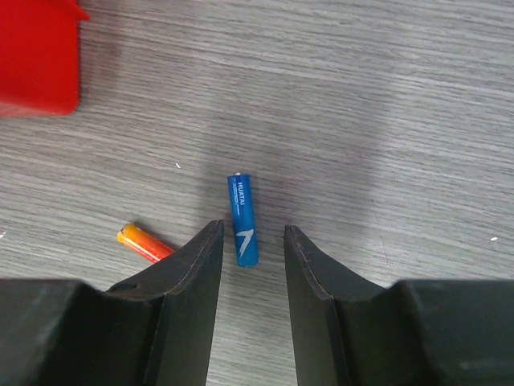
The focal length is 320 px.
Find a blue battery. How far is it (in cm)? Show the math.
Location: (239, 195)
Edge pixels: (238, 173), (248, 266)
Size in pixels = sqrt((248 - 238)^2 + (266 - 173)^2) = 94 px
Physical size ≈ 4.3 cm
Depth = focal length * physical size / size in pixels = 320 * 4.3 / 94 = 14.6 cm
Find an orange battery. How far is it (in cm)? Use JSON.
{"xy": [136, 239], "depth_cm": 14.7}
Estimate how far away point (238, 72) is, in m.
0.15
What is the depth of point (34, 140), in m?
0.16
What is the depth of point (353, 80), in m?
0.14
